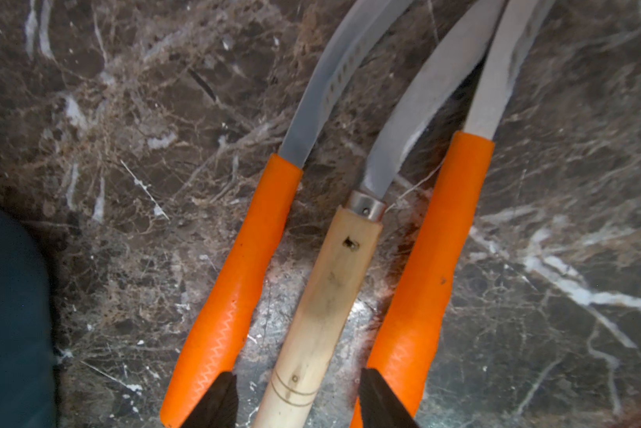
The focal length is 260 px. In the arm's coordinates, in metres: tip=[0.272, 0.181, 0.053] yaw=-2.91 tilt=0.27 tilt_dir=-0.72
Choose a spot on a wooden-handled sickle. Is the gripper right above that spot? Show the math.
Wooden-handled sickle: pixel (330, 293)
Where the gripper would land: (307, 347)
Gap right in the image ≈ 0.009 m
Gap up in the image ≈ 0.024 m
Image right, in the arm's axes = (cos(yaw), sin(yaw)) = (cos(-2.91), sin(-2.91)) = (-0.973, -0.230)
Image up, in the arm's axes = (-sin(yaw), cos(yaw)) = (0.230, -0.973)
Move = gap right × image right + gap up × image up = 0.009 × (-0.973, -0.230) + 0.024 × (0.230, -0.973) = (-0.003, -0.025) m
New position = tip + move = (0.272, 0.181) + (-0.003, -0.025) = (0.269, 0.156) m
Length of the move = √((-0.003)² + (-0.025)²) = 0.025 m
Lined up (within 0.02 m)? 0.025 ≥ 0.02, so no
